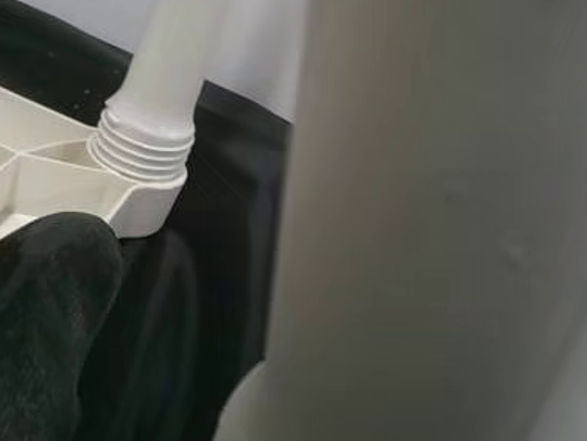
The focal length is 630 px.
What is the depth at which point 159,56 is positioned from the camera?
1.104 ft

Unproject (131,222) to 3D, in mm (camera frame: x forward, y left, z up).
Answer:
(364, 95, -1)

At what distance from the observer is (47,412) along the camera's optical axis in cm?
6.8

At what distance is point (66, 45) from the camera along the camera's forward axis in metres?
0.561

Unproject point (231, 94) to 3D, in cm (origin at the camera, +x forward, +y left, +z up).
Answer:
(56.7, 5.7, 11.5)

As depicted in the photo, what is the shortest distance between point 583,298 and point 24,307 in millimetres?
56

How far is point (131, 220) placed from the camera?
1.193 ft

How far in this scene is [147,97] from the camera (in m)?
0.345

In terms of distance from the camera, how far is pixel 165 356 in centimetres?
33.4

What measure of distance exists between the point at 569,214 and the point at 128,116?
31.9 cm

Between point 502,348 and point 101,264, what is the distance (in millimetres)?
55

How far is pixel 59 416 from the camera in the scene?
7.0 cm

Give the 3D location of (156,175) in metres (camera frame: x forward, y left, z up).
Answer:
(0.364, 0.080, 0.026)

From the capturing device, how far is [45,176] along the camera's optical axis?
0.341m

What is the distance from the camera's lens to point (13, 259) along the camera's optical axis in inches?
2.92
